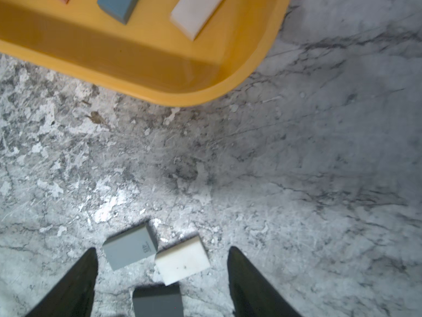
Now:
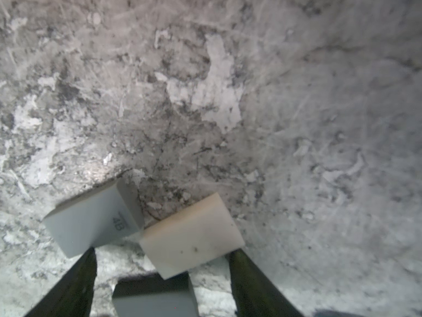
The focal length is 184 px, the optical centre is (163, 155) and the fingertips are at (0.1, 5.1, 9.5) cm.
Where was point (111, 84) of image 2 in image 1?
[150, 176]
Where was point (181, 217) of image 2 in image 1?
[178, 248]
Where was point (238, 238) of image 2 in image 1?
[208, 263]
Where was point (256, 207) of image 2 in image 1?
[218, 246]
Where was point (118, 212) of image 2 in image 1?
[145, 242]
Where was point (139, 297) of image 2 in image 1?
[149, 298]
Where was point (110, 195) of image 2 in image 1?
[143, 232]
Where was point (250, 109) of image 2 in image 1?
[215, 196]
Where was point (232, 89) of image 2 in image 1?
[207, 186]
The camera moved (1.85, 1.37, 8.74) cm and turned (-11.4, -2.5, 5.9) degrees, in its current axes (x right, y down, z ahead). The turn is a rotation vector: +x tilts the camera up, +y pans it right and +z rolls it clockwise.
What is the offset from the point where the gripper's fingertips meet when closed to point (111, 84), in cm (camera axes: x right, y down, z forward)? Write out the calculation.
Same point in image 1: (150, 176)
Lens distortion: small, but non-square pixels can throw off triangulation
Depth by eye ≈ 8.0 cm
Right of the camera ≈ -2.3 cm
Down from the camera ≈ -2.8 cm
Offset = (right, down, depth) - fingertips = (-2.3, -2.8, 8.0) - (0.1, 5.1, 9.5) = (-2.4, -7.9, -1.5) cm
Between the fingers? no
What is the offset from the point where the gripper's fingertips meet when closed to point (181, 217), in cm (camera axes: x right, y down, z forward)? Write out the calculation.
Same point in image 1: (178, 248)
Lens distortion: small, but non-square pixels can throw off triangulation
Depth by eye ≈ 8.6 cm
Right of the camera ≈ 0.8 cm
Down from the camera ≈ 2.7 cm
Offset = (right, down, depth) - fingertips = (0.8, 2.7, 8.6) - (0.1, 5.1, 9.5) = (0.7, -2.4, -0.9) cm
Between the fingers? no
